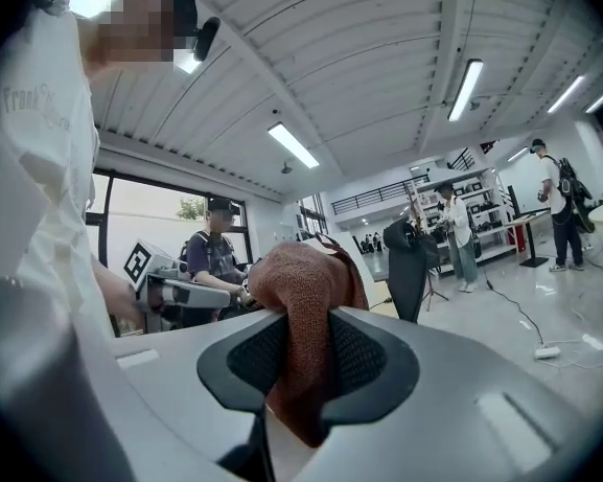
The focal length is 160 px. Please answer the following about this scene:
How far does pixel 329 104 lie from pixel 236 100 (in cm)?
119.5

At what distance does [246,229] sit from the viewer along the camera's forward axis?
357.2cm

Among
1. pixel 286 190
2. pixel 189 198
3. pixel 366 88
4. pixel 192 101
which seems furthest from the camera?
pixel 286 190

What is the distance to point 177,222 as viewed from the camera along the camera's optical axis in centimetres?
226.6

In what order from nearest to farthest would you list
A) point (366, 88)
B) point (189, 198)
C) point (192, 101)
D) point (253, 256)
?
point (192, 101) < point (366, 88) < point (189, 198) < point (253, 256)

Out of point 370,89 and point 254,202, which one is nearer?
point 370,89

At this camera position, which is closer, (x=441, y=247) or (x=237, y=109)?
(x=237, y=109)

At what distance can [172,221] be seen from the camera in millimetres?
2207

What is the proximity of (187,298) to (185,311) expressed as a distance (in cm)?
3.9

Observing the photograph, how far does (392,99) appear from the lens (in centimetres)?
157.8

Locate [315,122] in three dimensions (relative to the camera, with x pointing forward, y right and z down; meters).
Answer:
(1.981, 0.189, -1.751)

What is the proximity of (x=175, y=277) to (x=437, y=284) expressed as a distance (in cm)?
340.7

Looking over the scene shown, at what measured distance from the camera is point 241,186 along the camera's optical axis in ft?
10.43

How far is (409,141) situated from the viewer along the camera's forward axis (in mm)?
2637

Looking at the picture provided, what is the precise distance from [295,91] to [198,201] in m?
2.49

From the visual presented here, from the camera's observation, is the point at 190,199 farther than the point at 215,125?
Yes

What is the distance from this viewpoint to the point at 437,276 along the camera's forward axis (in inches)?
96.16

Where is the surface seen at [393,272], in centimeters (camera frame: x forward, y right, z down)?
(88.1, 56.2, 20.0)

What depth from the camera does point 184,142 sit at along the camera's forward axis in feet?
5.73

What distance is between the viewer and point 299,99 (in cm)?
154.2

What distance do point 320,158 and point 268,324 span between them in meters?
3.39

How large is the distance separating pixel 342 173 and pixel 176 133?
11.128ft

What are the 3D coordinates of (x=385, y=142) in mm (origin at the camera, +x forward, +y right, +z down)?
(2660, 1722, -2015)
